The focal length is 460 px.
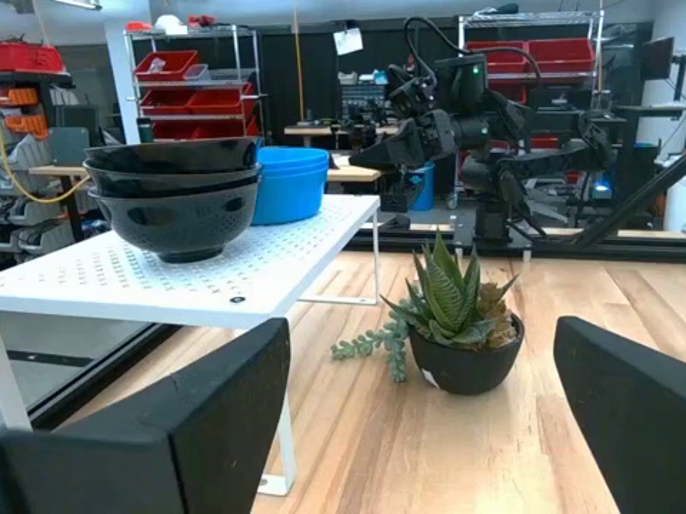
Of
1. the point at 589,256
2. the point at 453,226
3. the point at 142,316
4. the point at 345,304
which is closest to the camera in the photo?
the point at 142,316

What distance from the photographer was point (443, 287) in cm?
36.3

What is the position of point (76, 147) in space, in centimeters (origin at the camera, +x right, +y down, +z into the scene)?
(-138.4, -57.0, 253.9)

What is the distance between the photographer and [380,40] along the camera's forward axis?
4.466 metres

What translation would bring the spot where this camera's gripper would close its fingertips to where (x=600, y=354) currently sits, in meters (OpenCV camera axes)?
(0.029, -0.002, -0.025)

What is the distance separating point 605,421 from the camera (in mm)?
83

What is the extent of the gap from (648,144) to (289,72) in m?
3.633

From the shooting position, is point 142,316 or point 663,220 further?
point 663,220

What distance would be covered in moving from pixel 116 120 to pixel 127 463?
220.23 inches

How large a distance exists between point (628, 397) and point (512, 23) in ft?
15.396

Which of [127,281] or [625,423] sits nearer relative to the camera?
[625,423]

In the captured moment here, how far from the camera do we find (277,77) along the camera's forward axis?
467.9 cm

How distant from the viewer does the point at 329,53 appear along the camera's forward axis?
4.545 meters

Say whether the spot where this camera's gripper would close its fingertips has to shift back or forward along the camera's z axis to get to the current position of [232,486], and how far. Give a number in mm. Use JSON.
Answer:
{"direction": "back", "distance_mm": 31}

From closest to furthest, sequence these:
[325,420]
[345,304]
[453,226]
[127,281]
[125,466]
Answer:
[125,466], [127,281], [325,420], [345,304], [453,226]

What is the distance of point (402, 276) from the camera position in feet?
2.290

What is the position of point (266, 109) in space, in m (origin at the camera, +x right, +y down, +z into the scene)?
(-0.764, -1.500, 4.790)

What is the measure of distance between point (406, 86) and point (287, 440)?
1.543 feet

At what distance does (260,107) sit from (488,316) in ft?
15.692

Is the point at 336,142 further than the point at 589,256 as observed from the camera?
Yes

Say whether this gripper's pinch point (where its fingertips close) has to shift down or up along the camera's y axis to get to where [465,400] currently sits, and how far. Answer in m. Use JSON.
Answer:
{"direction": "down", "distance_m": 0.107}

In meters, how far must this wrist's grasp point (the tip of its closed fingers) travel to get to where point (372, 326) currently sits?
0.439

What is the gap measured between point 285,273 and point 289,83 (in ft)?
15.440

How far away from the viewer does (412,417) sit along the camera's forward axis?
1.260 ft

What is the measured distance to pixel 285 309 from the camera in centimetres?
28.2

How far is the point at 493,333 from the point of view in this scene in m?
0.370

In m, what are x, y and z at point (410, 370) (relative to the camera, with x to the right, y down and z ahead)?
(0.067, 0.111, 0.448)
